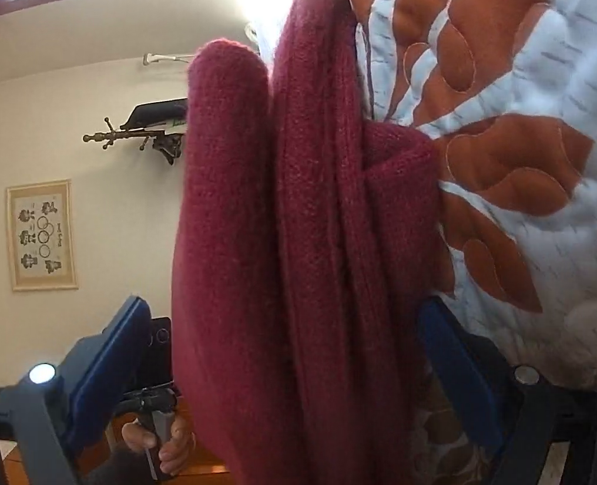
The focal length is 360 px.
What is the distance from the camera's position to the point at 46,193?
94.65 inches

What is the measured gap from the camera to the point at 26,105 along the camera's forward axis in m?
2.31

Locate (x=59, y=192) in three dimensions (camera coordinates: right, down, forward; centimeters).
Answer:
(-193.4, -36.3, 243.8)

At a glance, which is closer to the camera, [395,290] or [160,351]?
[395,290]

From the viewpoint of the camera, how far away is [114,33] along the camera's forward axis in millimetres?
2168

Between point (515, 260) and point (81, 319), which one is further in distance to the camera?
point (81, 319)

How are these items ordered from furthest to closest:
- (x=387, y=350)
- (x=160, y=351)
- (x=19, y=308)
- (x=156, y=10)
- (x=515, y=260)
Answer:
(x=19, y=308)
(x=156, y=10)
(x=160, y=351)
(x=387, y=350)
(x=515, y=260)

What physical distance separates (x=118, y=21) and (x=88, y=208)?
1.48 m

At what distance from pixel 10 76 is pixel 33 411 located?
3.64 metres

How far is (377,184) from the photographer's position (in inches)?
4.02

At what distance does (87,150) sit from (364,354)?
3037 millimetres

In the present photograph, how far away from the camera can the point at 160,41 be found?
2416mm

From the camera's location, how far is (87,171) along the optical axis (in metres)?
2.49

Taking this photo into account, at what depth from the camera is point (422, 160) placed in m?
0.10

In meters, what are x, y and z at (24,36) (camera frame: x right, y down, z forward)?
(-2.086, -1.502, 1.794)

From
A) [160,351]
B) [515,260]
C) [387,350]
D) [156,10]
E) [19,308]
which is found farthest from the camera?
[19,308]

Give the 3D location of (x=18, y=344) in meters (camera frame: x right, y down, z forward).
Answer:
(-2.340, 0.943, 2.285)

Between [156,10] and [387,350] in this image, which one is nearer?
[387,350]

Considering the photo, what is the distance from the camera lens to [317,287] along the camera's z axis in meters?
0.10

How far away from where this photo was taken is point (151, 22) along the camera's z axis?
215.7 centimetres

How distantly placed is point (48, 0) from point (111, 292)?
7.357ft

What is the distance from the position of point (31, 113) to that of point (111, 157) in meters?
0.94

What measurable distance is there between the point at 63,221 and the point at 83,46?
4.734 feet
